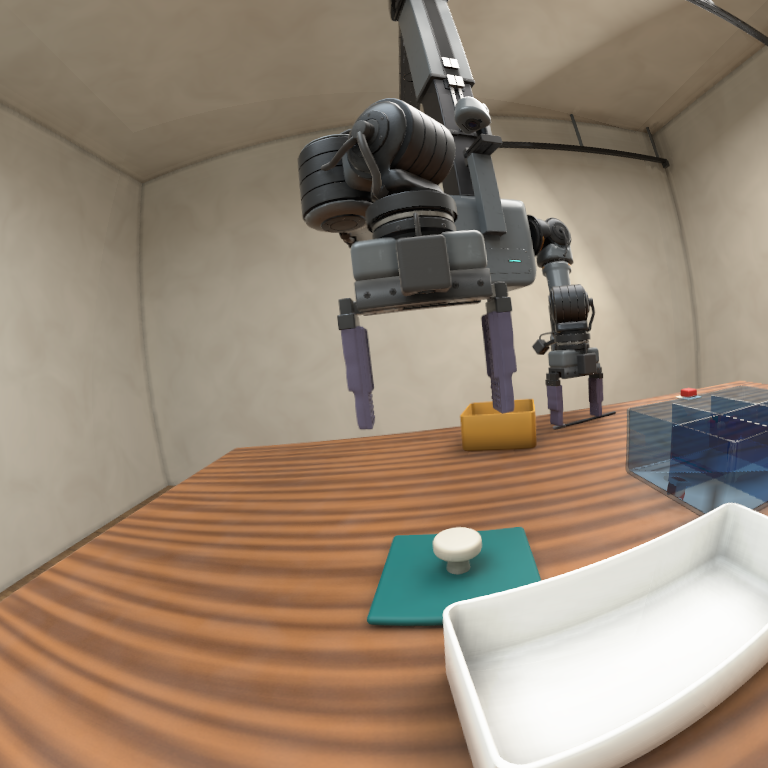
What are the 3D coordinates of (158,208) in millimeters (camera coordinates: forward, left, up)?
(2614, 1994, 1552)

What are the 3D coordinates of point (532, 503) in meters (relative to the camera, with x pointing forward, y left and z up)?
(0.358, -0.157, -0.126)

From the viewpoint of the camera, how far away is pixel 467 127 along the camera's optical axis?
30.90 inches

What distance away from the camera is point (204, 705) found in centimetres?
13.3

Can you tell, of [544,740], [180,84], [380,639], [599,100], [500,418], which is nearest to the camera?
[544,740]

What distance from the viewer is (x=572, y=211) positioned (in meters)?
2.49

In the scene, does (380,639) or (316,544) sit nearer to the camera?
(380,639)

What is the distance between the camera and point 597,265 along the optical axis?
8.294 feet

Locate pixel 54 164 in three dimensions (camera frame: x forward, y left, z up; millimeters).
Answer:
(1509, 2265, 1509)

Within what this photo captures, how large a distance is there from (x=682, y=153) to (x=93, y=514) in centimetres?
546.7

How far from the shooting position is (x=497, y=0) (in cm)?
116.9

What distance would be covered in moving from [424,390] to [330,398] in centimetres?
68.9

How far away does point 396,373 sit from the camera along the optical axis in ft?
8.77

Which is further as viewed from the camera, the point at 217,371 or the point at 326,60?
the point at 217,371

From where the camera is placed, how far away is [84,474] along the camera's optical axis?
1.87 metres

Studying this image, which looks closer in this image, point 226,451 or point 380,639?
point 380,639

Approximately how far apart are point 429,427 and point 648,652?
258.8cm

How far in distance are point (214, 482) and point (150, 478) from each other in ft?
8.96

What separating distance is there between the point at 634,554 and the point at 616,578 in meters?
0.02

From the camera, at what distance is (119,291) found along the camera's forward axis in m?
2.41

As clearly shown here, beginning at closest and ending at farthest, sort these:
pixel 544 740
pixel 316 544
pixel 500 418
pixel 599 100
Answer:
pixel 544 740
pixel 316 544
pixel 500 418
pixel 599 100

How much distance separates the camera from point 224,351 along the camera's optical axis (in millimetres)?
2709

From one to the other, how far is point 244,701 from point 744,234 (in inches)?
136.15
